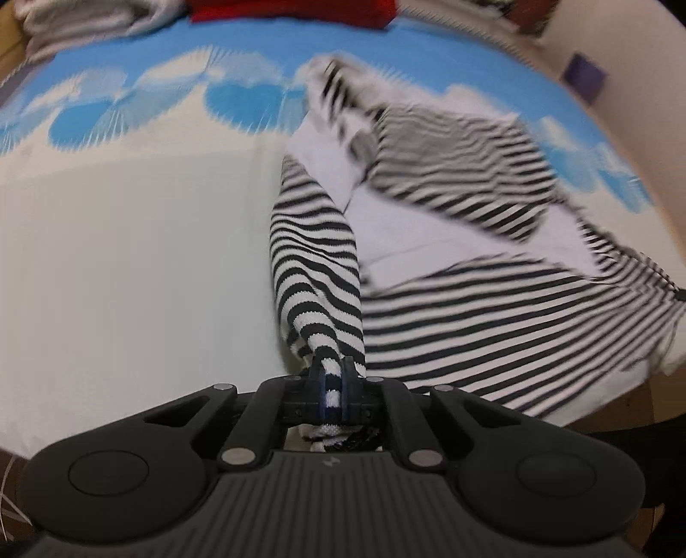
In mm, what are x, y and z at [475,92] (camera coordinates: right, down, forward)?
(325, -450, 587)

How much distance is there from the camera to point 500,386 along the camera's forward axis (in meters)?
0.247

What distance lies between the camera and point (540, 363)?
10.47 inches

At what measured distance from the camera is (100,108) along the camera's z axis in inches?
13.65

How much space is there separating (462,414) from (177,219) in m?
0.293

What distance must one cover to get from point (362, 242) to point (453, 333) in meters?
0.118

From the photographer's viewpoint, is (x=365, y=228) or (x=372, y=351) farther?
(x=365, y=228)

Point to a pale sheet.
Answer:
(128, 257)

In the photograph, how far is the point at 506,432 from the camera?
0.064 metres

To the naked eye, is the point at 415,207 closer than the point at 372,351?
No

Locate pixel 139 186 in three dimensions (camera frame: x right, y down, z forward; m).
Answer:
(-0.213, -0.110, 0.289)

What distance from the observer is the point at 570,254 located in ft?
1.203

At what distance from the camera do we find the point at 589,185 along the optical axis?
1.704ft

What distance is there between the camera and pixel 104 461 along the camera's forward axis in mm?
48

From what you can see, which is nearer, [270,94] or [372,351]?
[372,351]

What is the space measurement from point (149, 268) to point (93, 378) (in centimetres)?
11.0

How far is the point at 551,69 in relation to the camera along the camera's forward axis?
41.77 inches

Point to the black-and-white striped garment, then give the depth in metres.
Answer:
(471,300), 0.291 metres

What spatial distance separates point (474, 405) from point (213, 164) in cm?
34.3
